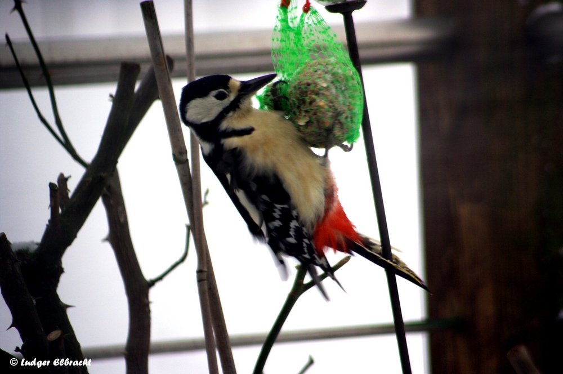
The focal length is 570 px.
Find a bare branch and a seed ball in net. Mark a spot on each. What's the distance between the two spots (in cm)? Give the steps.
Bare branch: pixel (31, 95), depth ≈ 36.9 cm
Seed ball in net: pixel (321, 102), depth ≈ 37.8 cm
Gap in the image plane ≈ 18.8 cm
Depth gap = 37.8 − 36.9 = 0.9 cm
Total distance = √(gap in the image plane² + depth gap²) = √(18.8² + 0.9²) = 18.8 cm
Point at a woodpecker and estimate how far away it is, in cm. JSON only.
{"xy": [274, 177], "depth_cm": 44.3}
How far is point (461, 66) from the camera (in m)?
0.646
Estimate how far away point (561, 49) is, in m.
0.602
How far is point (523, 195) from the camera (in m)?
0.617
